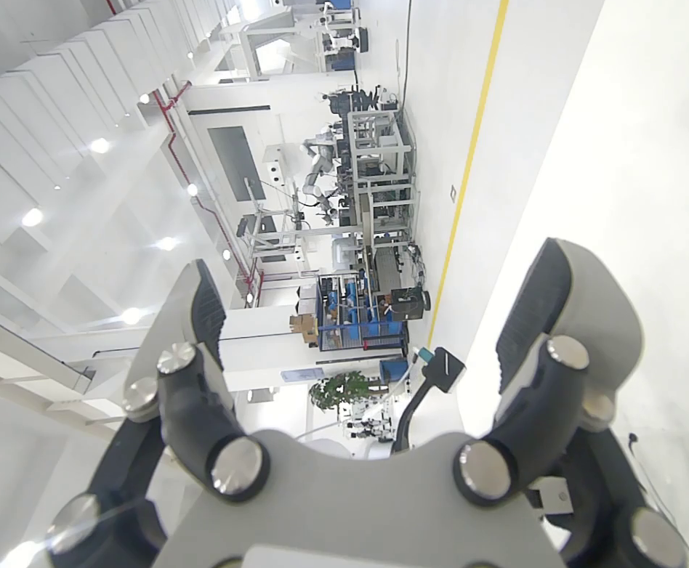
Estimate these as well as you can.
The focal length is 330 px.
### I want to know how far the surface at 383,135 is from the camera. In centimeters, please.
421.9 centimeters

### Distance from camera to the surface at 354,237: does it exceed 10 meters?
no

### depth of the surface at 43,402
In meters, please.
6.457 meters

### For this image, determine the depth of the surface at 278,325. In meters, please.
6.744 meters

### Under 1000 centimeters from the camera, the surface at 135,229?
yes

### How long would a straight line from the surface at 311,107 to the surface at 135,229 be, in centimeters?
546.0 centimeters

